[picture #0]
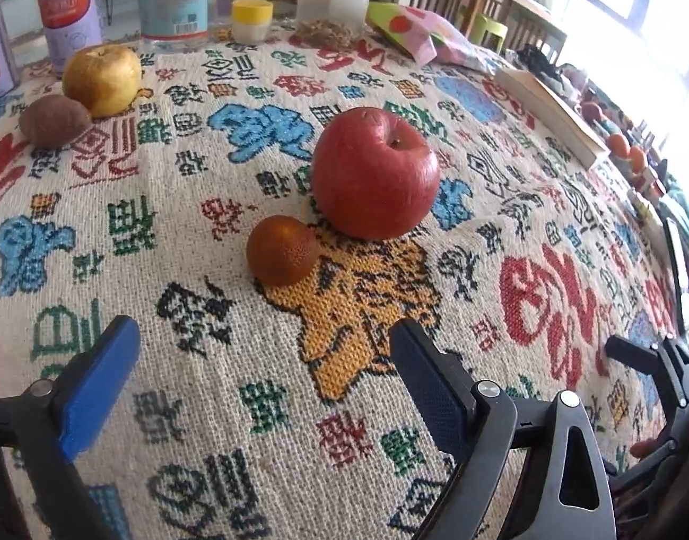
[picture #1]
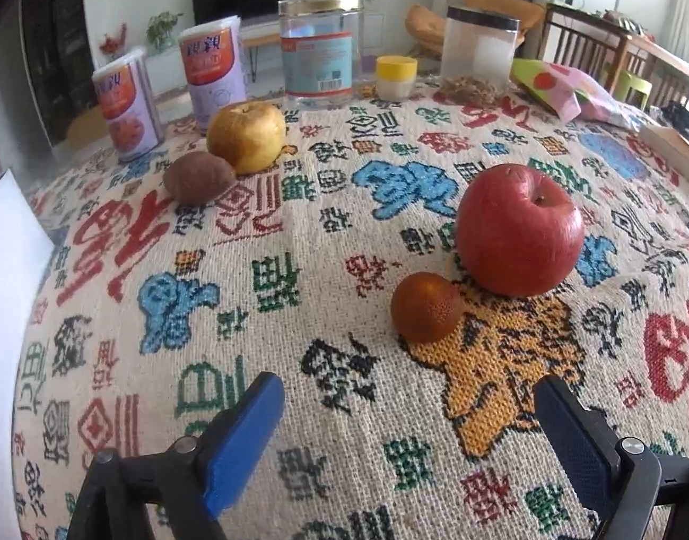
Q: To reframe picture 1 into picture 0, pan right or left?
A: right
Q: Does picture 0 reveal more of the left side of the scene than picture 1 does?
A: no
